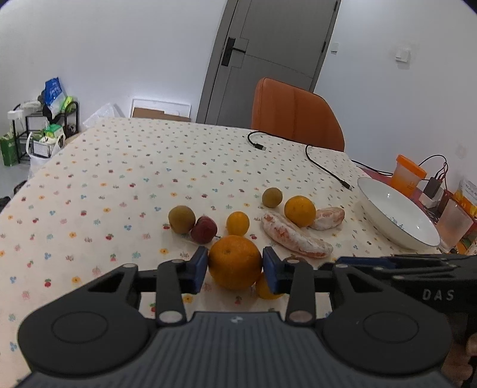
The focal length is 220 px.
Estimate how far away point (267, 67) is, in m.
1.493
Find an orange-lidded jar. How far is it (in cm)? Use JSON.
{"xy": [408, 174], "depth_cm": 45.3}
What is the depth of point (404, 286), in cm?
9.4
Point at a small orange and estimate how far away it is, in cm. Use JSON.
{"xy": [300, 210], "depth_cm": 24.5}
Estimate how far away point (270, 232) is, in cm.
22.7
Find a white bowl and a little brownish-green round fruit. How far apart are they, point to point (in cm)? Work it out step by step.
White bowl: pixel (393, 213), depth ≈ 37.4 cm
Little brownish-green round fruit: pixel (181, 216), depth ≈ 19.3 cm
Offset in the image plane ≈ 37.1 cm
Depth offset = 37.4 - 19.3 = 18.1 cm
Distance = √(offset in the image plane² + depth offset²) = √(37.1² + 18.1²) = 41.3 cm
